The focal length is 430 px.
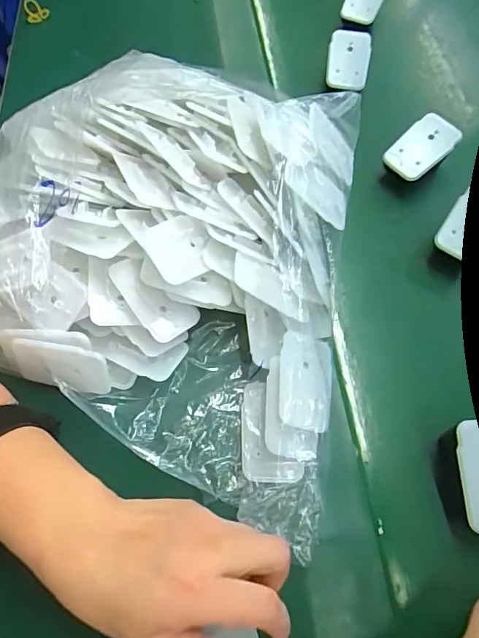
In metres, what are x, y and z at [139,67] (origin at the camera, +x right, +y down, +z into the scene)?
(-0.084, -0.210, 0.359)

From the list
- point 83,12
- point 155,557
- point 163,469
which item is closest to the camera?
point 155,557

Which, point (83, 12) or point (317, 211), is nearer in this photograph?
point (317, 211)

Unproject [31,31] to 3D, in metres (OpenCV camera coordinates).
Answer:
(-0.542, -0.749, 1.119)

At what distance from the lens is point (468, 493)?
272 millimetres

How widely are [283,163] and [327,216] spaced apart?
0.054 meters

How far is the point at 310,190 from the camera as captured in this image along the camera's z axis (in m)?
0.327

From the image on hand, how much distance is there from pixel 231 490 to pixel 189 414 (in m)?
0.061

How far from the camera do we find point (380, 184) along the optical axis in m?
0.424

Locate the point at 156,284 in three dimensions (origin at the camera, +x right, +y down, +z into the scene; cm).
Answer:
(-6.0, -2.5, 31.1)

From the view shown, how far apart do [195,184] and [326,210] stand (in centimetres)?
10.4

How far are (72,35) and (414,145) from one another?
1.182 m

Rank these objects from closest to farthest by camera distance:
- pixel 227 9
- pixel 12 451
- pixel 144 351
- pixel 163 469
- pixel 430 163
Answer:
pixel 12 451, pixel 163 469, pixel 144 351, pixel 430 163, pixel 227 9

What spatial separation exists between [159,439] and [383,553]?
16.7cm

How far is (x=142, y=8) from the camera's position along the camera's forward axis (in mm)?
1010

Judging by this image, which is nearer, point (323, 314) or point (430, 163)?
point (323, 314)

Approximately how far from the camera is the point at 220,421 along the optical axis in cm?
31.2

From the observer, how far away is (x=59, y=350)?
295 millimetres

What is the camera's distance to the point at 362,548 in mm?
282

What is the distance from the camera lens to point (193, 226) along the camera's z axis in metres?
0.319

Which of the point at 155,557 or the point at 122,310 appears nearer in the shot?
the point at 155,557

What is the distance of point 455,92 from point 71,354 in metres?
0.479

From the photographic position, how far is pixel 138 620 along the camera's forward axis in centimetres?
21.2
